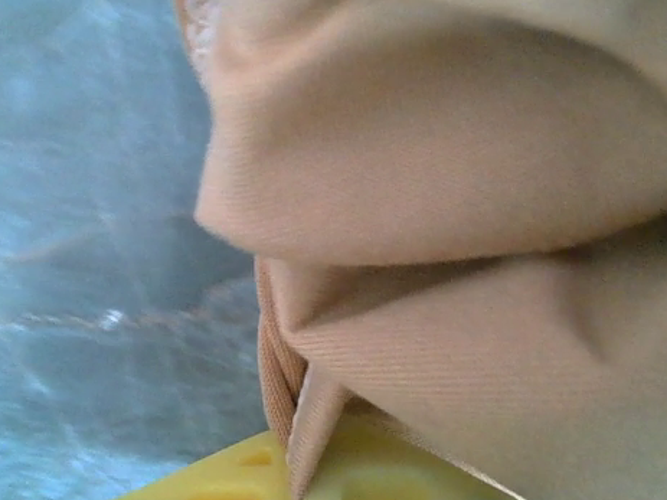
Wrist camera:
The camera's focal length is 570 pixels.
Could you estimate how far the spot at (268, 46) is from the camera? The spot at (268, 46) sits about 6.4 cm away.
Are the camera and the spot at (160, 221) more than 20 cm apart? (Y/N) N
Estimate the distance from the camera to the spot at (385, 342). 6.1 cm or so.
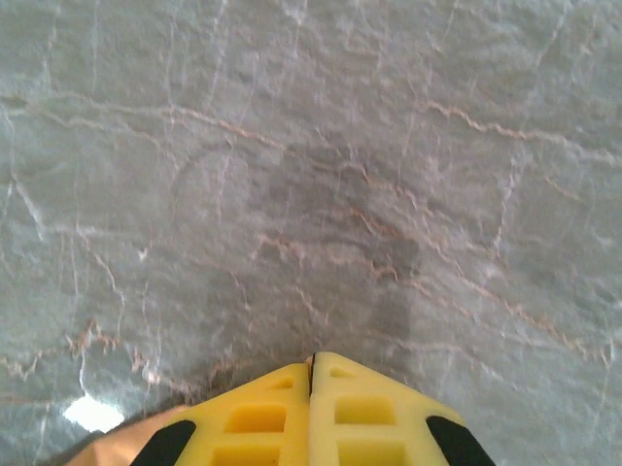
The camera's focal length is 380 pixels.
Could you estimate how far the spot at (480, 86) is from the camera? The spot at (480, 86) sits about 9.0 cm away.
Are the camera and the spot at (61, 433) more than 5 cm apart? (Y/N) Y
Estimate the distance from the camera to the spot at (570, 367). 9.7 cm or so.
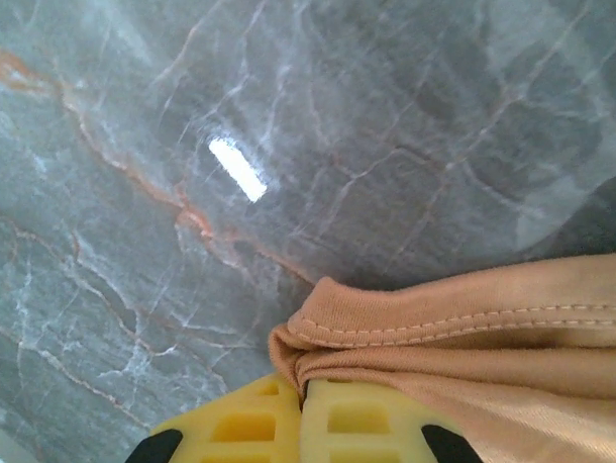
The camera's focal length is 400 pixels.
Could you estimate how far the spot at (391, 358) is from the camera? The spot at (391, 358) sits about 7.7 cm away.
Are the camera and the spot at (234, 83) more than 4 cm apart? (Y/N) Y
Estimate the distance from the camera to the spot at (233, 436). 6.7 cm or so.
